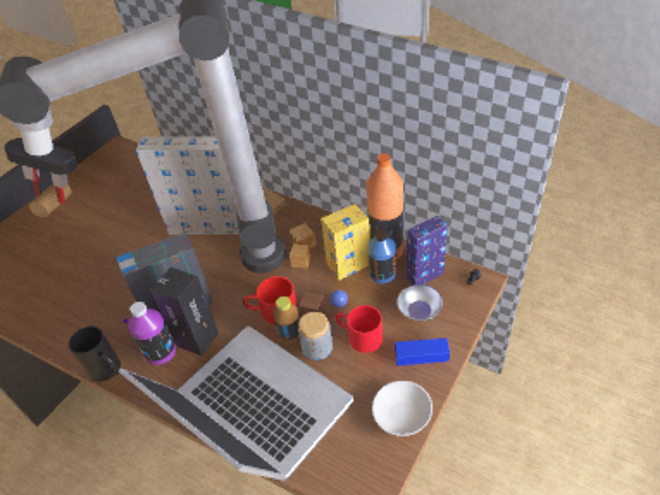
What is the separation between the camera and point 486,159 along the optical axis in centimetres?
152.8

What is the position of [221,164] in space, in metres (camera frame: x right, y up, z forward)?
(-0.258, 0.200, 1.516)

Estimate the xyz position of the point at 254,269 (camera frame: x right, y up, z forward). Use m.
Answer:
(-0.189, -0.057, 1.584)

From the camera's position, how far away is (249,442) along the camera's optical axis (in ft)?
4.166

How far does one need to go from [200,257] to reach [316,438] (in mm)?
614

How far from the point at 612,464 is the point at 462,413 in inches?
19.82

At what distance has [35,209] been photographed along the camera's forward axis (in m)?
1.361

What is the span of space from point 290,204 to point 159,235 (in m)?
0.361

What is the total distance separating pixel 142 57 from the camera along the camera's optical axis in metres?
1.159

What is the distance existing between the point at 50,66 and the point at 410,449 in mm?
998

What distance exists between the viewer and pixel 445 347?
135.0cm

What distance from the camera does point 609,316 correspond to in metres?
2.265

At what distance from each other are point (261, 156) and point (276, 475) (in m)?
1.120

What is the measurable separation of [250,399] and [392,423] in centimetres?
30.6

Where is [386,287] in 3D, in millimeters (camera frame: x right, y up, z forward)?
(144, -99, 1527)

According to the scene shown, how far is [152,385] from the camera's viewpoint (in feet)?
4.046

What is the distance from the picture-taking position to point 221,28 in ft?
3.675

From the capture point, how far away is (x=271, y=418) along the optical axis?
130.0cm
